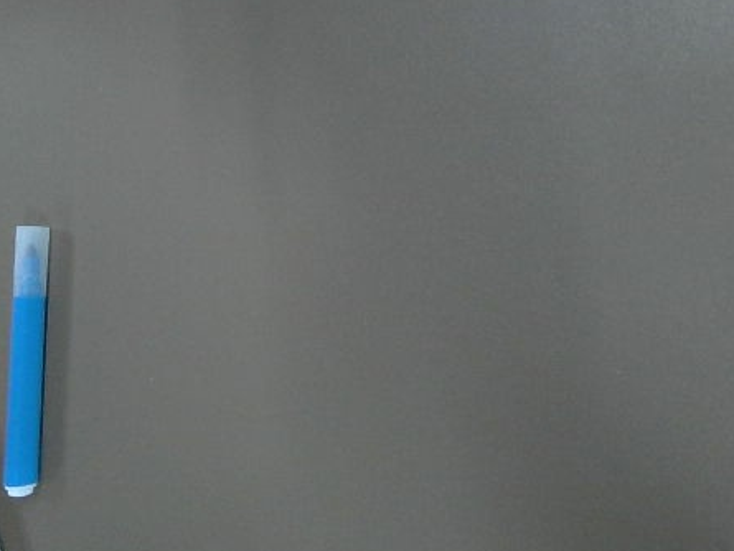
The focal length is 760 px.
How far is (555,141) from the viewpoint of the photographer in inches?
12.88

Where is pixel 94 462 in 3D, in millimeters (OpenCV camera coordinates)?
(-135, 92, 388)

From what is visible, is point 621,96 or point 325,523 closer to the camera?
point 621,96

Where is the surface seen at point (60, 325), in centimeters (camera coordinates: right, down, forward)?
(-15.5, 2.5, 39.3)

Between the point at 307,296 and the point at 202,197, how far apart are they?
0.237 ft

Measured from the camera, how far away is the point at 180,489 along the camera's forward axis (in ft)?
1.234

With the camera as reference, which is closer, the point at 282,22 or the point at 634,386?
the point at 634,386

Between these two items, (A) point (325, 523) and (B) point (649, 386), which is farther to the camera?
(A) point (325, 523)

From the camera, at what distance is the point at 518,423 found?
333mm

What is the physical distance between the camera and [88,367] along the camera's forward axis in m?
0.389

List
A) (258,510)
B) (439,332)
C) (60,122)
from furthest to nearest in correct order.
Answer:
(60,122) > (258,510) > (439,332)

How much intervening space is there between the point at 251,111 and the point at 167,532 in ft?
0.678

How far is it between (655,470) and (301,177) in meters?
0.202

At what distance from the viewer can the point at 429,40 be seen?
0.341m

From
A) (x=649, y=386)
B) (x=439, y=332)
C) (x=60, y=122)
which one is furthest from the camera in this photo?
(x=60, y=122)

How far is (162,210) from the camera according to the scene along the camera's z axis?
0.377 m

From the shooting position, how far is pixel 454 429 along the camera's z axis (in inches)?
13.40

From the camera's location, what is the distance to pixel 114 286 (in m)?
0.385

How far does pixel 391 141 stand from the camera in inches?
13.64

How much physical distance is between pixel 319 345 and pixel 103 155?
147 millimetres

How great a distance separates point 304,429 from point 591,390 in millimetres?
131

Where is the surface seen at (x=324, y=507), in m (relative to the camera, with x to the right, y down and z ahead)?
(-0.019, 0.106, 0.357)

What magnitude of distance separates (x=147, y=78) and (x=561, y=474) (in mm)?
270
